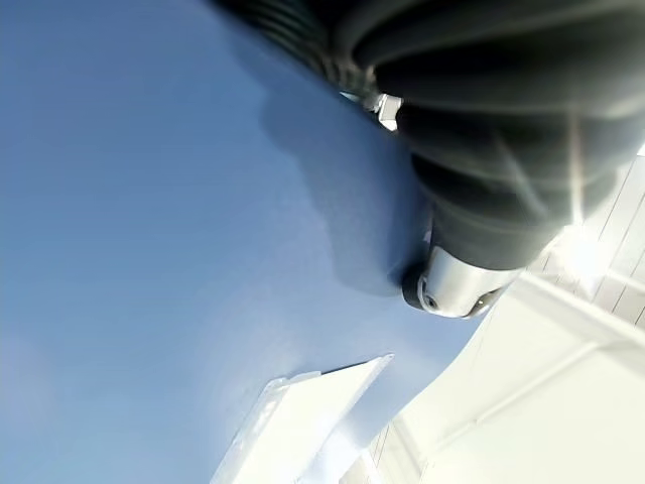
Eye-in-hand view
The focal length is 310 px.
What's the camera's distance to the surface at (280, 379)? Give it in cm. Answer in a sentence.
I'd estimate 12.5 cm.

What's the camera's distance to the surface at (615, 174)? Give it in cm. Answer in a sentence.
I'd estimate 5.5 cm.

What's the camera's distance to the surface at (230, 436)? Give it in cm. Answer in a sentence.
I'd estimate 13.2 cm.

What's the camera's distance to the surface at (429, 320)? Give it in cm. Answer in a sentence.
I'd estimate 14.5 cm.

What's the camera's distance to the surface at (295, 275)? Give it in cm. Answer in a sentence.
I'd estimate 9.7 cm.

